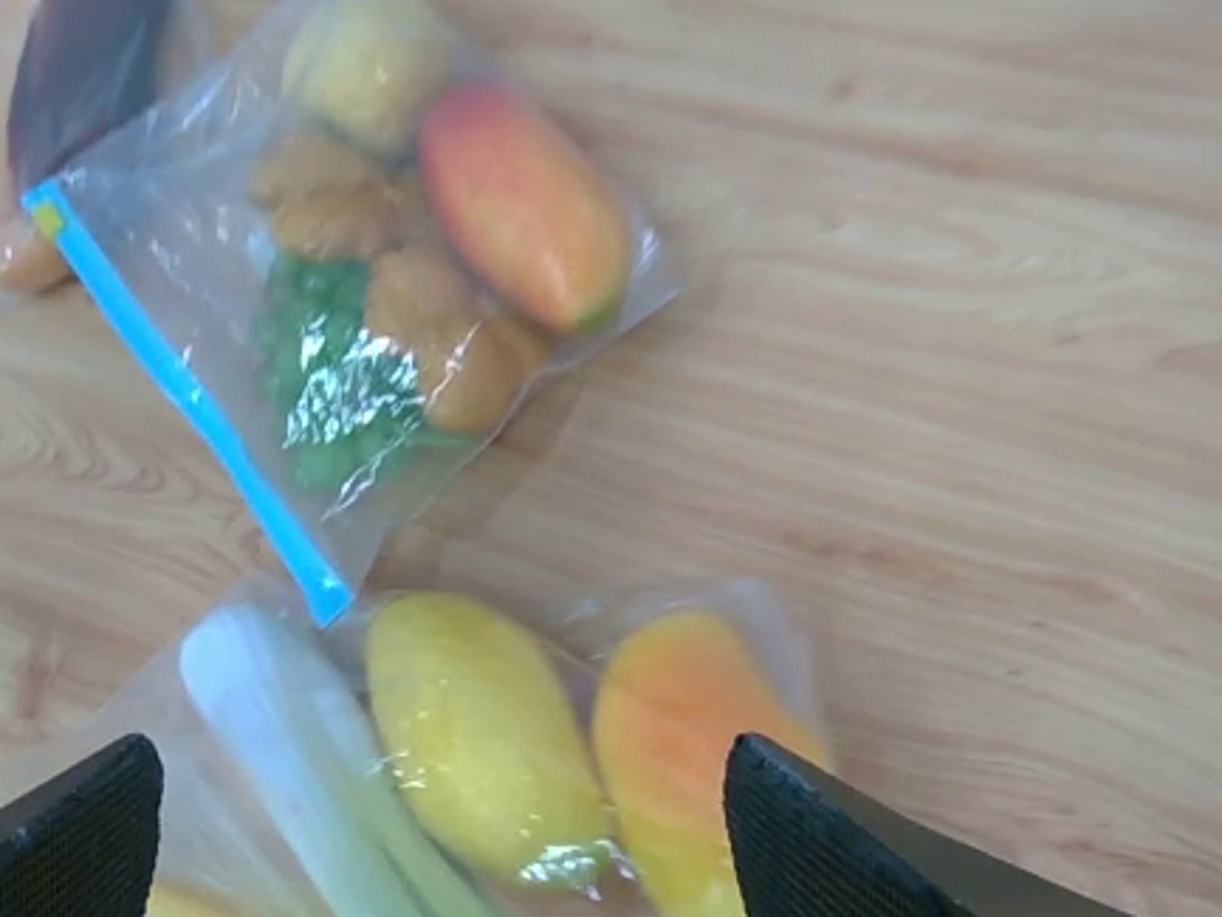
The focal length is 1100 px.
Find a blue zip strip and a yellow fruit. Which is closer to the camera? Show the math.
Blue zip strip: pixel (328, 596), depth ≈ 39.9 cm
Yellow fruit: pixel (478, 726), depth ≈ 34.5 cm
Compare the depths: 34.5 < 39.9
Closer: yellow fruit
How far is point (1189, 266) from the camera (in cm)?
35.3
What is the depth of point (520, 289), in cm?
37.3
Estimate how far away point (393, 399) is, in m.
0.383
